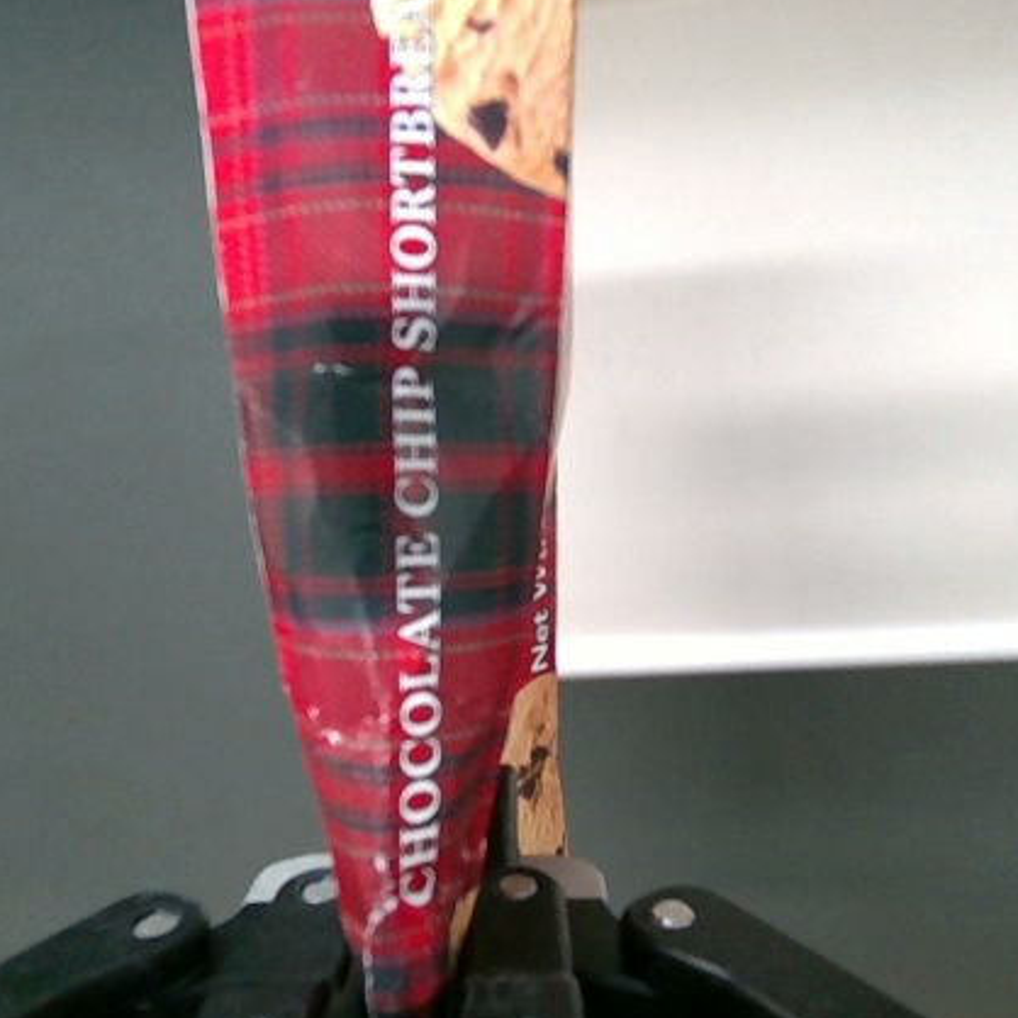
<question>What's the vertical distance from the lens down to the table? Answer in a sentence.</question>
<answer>The camera is at 37.6 cm.</answer>
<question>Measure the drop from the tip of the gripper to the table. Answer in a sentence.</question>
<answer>The tips are 23.2 cm up.</answer>
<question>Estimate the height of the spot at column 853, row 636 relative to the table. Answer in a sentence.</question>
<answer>Its height is 0.0 cm.</answer>
